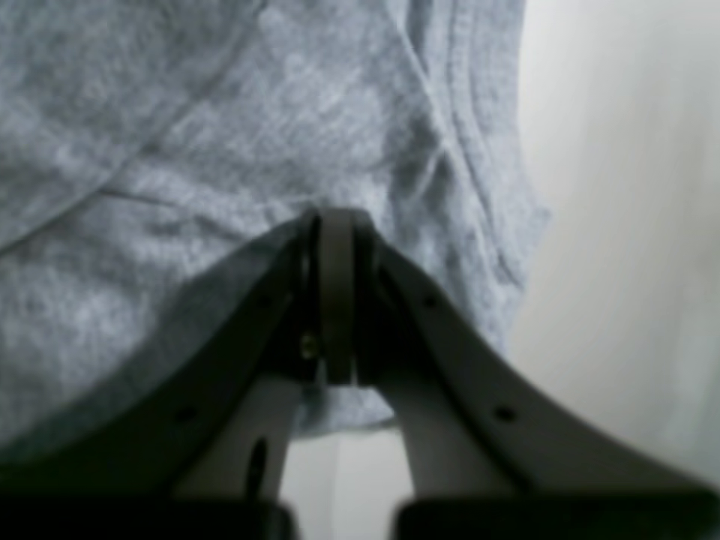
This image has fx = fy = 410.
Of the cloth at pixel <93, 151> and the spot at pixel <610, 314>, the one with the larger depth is the spot at pixel <610, 314>.
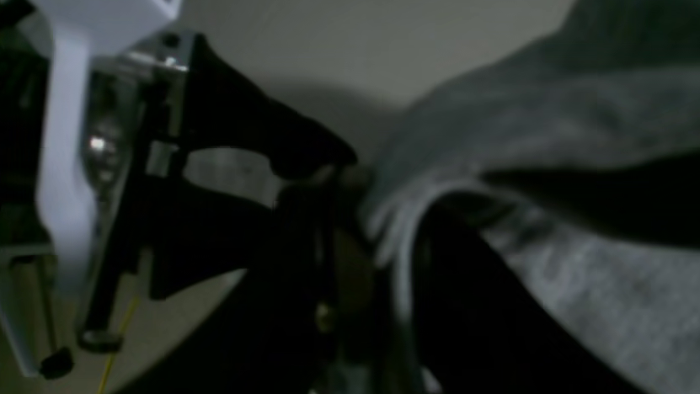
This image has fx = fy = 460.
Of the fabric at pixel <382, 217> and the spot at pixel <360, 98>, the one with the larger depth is the spot at pixel <360, 98>.
